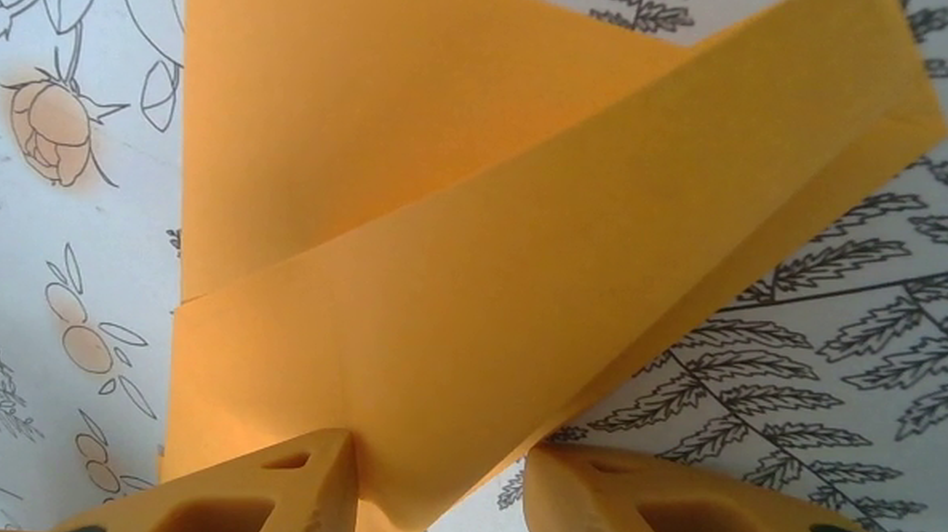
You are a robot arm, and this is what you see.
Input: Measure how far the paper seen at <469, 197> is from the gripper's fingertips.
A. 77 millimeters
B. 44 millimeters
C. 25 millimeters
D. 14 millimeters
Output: B.
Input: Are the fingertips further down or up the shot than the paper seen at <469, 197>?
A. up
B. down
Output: B.
